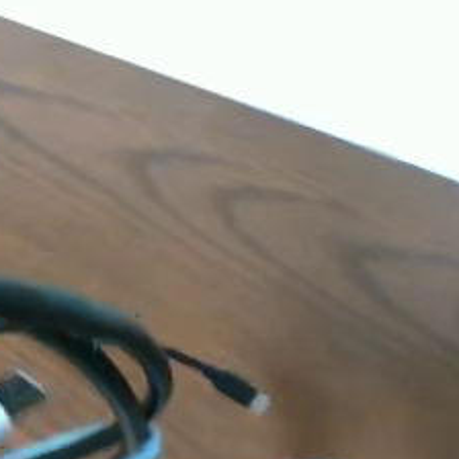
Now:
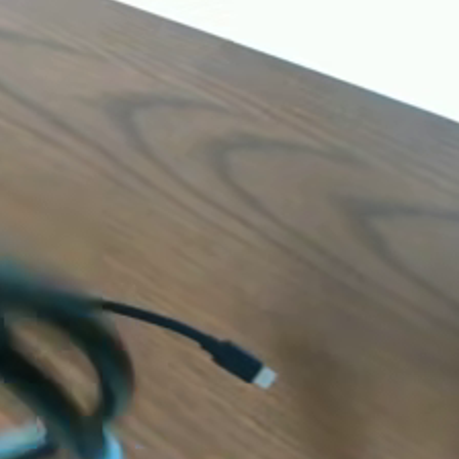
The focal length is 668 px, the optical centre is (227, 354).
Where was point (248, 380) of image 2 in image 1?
[246, 404]
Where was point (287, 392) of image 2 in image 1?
[279, 415]
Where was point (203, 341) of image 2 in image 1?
[206, 369]
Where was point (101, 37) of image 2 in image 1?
[118, 97]
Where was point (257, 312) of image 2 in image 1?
[257, 343]
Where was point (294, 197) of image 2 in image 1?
[291, 241]
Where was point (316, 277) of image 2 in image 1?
[311, 312]
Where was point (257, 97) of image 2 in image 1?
[258, 151]
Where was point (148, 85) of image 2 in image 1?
[160, 140]
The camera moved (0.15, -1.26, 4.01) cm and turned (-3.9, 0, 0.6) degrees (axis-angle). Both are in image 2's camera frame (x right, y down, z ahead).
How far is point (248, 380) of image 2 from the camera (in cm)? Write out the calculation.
In image 1: (246, 404)
Lens distortion: small
Without the rotation = (246, 404) rotated by (3.9, 0, -0.6) degrees = (246, 358)
Parallax in y = 358 - 380 = -22 px
Pixels from centre = 358 - 354 = 4 px
Depth = (focal length * move down - pixels from centre * move ahead) / parallax = (668 * (-1.26) - 4 * 4.01) / (-22) = (-841.68 - 16.04) / (-22) = -857.72 / (-22) = 39.0 cm
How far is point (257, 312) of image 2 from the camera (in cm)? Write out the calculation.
In image 1: (257, 343)
Lens distortion: small
Without the rotation = (257, 343) rotated by (3.9, 0, -0.6) degrees = (257, 297)
Parallax in y = 297 - 312 = -15 px
Pixels from centre = 297 - 354 = -57 px
Depth = (focal length * move down - pixels from centre * move ahead) / parallax = (668 * (-1.26) - (-57) * 4.01) / (-15) = (-841.68 - (-228.57)) / (-15) = -613.11 / (-15) = 40.9 cm
